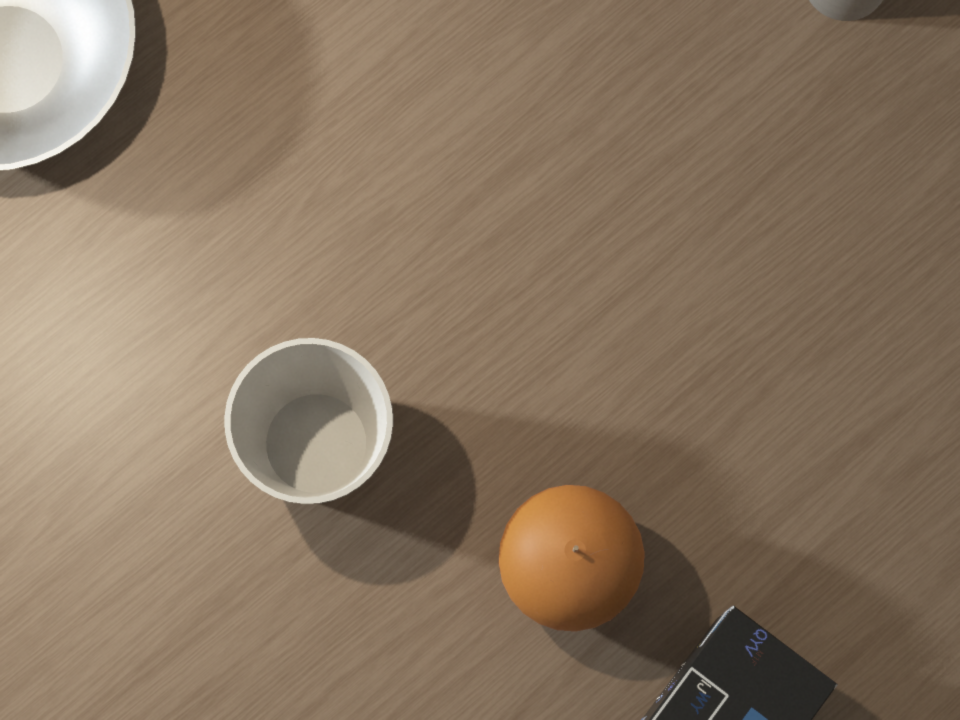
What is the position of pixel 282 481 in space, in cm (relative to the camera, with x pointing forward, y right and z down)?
(125.6, -10.7, 6.6)

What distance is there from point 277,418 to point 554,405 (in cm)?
15.2

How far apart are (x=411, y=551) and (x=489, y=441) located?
7.4 cm

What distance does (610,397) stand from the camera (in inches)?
50.26

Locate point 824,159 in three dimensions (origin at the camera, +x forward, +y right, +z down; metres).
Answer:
(1.305, 0.193, -0.113)

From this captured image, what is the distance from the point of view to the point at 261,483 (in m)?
1.19

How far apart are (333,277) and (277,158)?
0.248 feet

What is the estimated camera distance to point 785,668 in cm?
117.1

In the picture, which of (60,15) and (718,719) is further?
(60,15)

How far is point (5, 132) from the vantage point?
1295 millimetres

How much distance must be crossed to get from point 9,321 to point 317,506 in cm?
19.9

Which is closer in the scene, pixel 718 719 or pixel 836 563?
pixel 718 719

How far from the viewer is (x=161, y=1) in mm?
1318

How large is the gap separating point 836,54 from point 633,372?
0.716 ft

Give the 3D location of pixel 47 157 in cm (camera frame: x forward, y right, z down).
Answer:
(125.0, -23.3, -10.9)

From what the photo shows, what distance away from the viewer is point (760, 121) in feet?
4.29

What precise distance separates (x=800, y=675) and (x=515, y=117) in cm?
35.5

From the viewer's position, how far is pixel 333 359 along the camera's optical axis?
3.992 feet

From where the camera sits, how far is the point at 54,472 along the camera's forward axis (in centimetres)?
126.4

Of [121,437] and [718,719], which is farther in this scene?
[121,437]

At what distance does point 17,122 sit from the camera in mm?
1298
